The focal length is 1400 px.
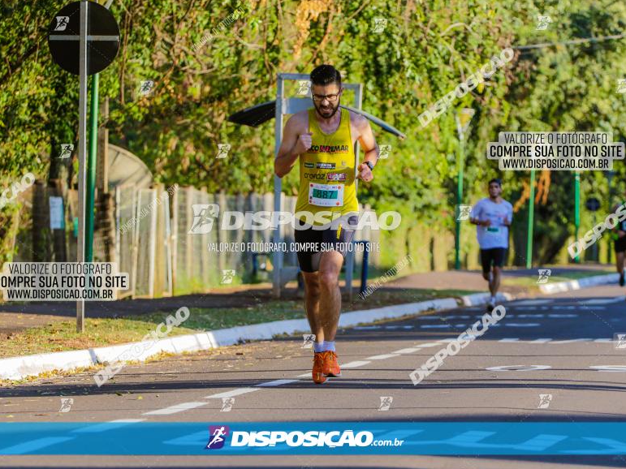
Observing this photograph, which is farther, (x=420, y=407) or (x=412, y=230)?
(x=412, y=230)

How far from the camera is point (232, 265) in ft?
101

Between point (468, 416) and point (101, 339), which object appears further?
point (101, 339)

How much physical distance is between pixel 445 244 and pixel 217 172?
697 inches

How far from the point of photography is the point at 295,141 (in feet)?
34.8

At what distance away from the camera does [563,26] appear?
44.1 m

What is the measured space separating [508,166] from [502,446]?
1471 inches

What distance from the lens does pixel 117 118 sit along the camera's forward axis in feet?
78.7

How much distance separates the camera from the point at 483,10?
25.5 meters

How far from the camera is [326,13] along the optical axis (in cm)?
2482

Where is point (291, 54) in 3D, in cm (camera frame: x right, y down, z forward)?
(-39, -329, 2555)

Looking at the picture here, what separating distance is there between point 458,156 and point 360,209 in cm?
1184

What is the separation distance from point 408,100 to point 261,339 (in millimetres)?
9303

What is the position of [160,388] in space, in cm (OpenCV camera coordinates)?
(-120, 121, 1099)

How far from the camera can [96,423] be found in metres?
8.76

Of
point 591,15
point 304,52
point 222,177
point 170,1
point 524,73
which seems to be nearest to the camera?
point 170,1

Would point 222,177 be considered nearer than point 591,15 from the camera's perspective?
Yes

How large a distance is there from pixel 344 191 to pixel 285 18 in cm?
1500

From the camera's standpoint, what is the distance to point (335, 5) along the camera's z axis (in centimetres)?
2416

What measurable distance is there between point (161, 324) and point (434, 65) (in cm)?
988

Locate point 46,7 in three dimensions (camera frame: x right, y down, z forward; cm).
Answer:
(-371, -316, 1948)

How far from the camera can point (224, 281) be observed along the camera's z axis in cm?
2935

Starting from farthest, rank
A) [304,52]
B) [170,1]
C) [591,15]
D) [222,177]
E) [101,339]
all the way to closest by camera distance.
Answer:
[591,15] > [222,177] > [304,52] > [170,1] > [101,339]
